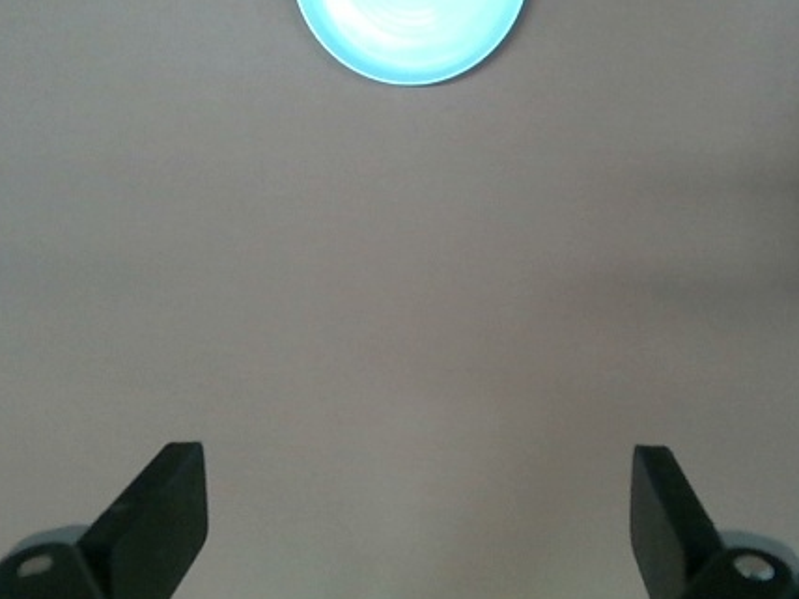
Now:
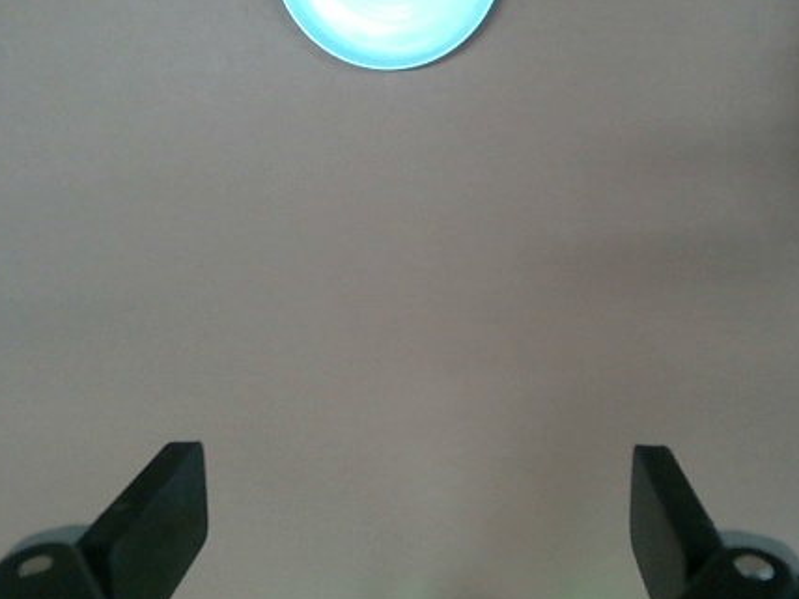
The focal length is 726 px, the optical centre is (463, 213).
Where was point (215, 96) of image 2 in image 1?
[220, 92]
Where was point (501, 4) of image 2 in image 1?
[519, 30]
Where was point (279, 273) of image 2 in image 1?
[266, 278]
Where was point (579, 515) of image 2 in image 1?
[547, 558]
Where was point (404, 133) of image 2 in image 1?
[407, 150]
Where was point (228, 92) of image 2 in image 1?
[233, 90]
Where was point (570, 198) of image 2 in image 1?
[570, 234]
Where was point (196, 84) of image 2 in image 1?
[202, 79]
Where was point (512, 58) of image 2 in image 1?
[525, 86]
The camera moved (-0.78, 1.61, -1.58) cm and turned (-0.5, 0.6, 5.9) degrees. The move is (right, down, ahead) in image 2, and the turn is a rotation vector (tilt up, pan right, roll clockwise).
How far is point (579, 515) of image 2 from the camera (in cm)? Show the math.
Same point in image 1: (547, 558)
Lens distortion: small
Without the rotation = (547, 558) rotated by (0.5, -0.6, -5.9) degrees = (573, 540)
Parallax in y = 540 - 515 = 25 px
Pixels from centre = 540 - 213 = 327 px
Depth = (focal length * move down - pixels from centre * move ahead) / parallax = (726 * 1.61 - 327 * (-1.58)) / 25 = (1168.86 - (-516.66)) / 25 = 1685.52 / 25 = 67.4 cm
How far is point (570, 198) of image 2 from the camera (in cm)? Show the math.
Same point in image 1: (570, 234)
Lens distortion: small
Without the rotation = (570, 234) rotated by (0.5, -0.6, -5.9) degrees = (564, 217)
Parallax in y = 217 - 198 = 19 px
Pixels from centre = 217 - 213 = 4 px
Depth = (focal length * move down - pixels from centre * move ahead) / parallax = (726 * 1.61 - 4 * (-1.58)) / 19 = (1168.86 - (-6.32)) / 19 = 1175.18 / 19 = 61.9 cm
